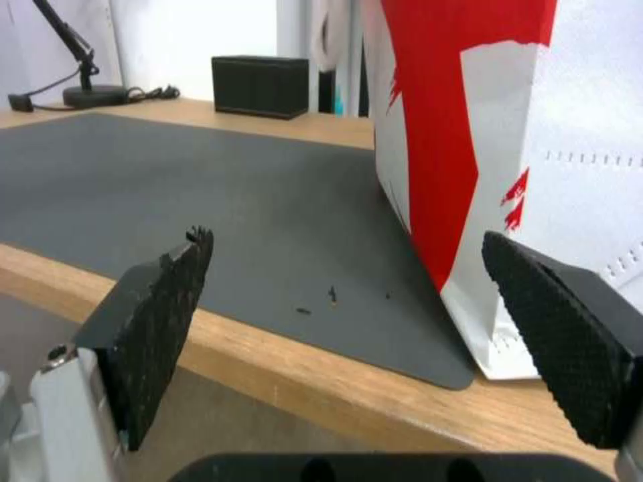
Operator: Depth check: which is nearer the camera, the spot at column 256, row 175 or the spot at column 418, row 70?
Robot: the spot at column 418, row 70
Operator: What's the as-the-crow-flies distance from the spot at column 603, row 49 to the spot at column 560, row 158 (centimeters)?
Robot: 3.8 centimeters
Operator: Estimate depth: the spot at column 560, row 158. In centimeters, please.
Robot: 15.7 centimeters
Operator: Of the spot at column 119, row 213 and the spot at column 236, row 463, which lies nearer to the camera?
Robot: the spot at column 236, row 463
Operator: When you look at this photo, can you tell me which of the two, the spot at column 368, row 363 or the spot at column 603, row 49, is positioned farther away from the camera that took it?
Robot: the spot at column 368, row 363
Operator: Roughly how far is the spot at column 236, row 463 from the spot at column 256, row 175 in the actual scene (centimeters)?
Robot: 43.6 centimeters
